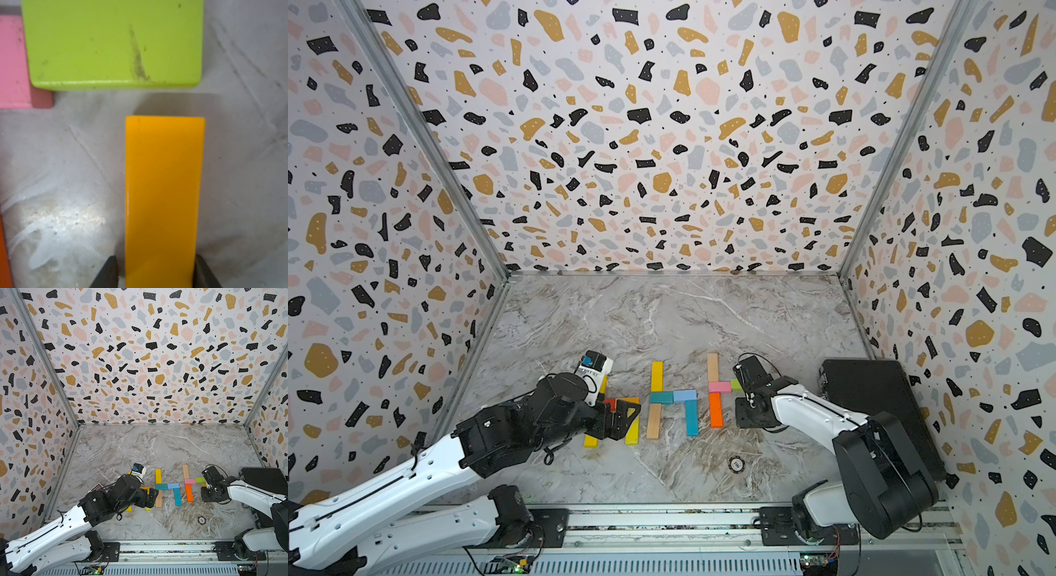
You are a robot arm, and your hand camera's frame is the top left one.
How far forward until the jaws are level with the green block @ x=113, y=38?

That'd be 13 millimetres.

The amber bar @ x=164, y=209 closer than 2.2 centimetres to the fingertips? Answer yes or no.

No.

